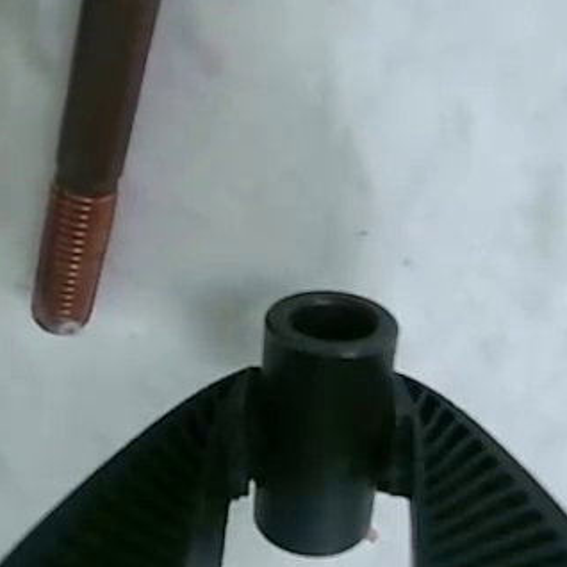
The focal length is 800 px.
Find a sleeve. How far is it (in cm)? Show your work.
Pixel: (325, 476)
Opposite edges: (307, 554), (345, 295)
Size in the image = √((345 − 307)² + (554 − 295)²) = 262 px
True size ≈ 4.2 cm
Depth = focal length × true size / size in the image = 800 × 4.2 / 262 = 12.8 cm
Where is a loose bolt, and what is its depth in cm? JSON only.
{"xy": [102, 102], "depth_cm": 11.7}
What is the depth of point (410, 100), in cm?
12.6
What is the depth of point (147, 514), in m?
0.098
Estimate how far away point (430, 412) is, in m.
0.121
